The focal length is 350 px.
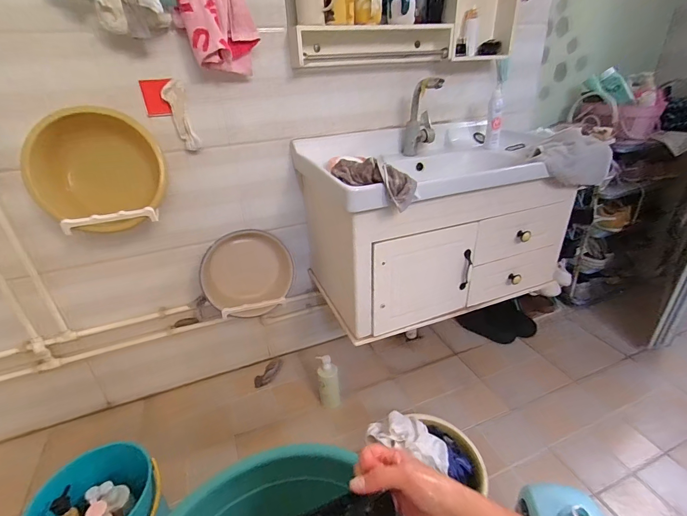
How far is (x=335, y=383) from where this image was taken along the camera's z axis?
125.2cm

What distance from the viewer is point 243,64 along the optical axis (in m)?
0.97

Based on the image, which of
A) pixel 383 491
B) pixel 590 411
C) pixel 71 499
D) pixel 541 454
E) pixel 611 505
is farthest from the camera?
pixel 590 411

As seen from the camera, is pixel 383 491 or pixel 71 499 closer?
pixel 383 491

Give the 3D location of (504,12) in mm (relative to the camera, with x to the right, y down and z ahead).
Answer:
(530, -808, 1170)

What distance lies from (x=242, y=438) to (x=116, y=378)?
543 millimetres

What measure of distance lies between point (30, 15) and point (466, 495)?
1252 mm

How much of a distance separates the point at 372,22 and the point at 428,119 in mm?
372

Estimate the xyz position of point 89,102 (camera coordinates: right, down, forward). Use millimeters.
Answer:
(-667, -408, 932)

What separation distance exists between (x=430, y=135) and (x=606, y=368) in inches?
44.22

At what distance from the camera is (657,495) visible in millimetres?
1001

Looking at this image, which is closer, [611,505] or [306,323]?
[611,505]

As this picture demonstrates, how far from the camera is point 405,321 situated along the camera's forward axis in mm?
1067

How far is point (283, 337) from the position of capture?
1.55 m

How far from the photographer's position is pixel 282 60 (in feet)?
3.44

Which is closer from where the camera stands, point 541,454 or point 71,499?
point 71,499

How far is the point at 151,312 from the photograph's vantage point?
1.23 meters

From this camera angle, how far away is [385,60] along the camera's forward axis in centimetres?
115.6

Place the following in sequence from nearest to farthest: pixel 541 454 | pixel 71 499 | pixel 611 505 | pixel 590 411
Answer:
1. pixel 71 499
2. pixel 611 505
3. pixel 541 454
4. pixel 590 411

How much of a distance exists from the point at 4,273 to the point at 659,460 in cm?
197.7

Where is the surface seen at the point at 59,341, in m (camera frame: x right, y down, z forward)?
(-0.906, 0.265, 1.133)

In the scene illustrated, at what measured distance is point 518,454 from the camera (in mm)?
1109

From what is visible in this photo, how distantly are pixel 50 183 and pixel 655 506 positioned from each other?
1.79m
